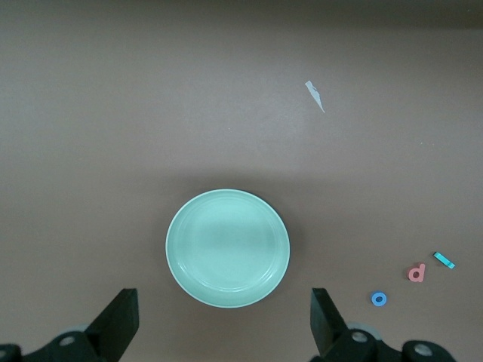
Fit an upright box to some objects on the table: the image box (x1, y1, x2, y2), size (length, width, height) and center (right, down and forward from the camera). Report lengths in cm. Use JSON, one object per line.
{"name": "mint green plate", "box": [166, 189, 290, 308], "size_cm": [19.2, 19.1, 2.0], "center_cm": [-2.2, 11.0, 47.9]}

